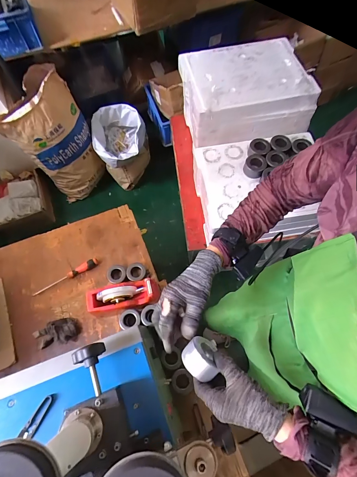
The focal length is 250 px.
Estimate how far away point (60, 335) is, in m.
0.710
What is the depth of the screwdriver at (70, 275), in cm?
81.9
